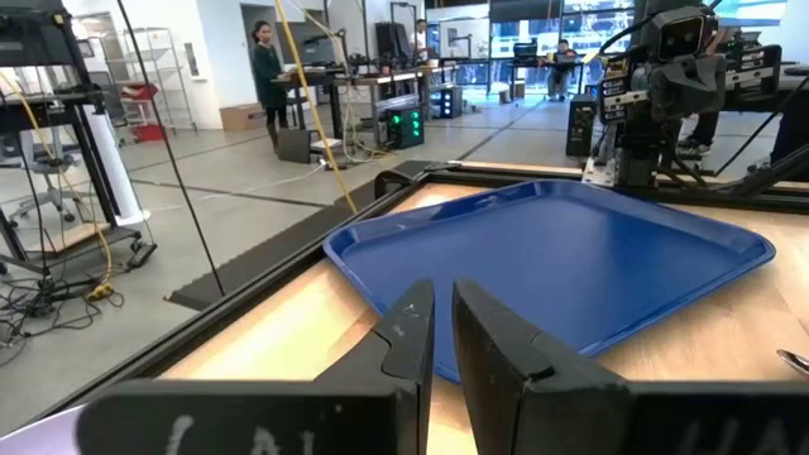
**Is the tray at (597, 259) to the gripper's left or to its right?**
right

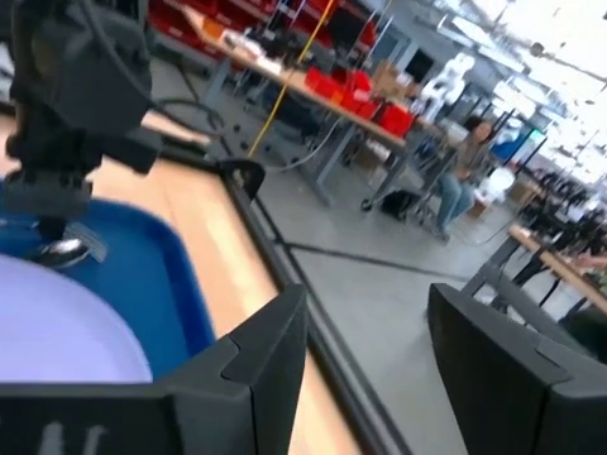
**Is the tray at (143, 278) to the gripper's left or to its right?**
left

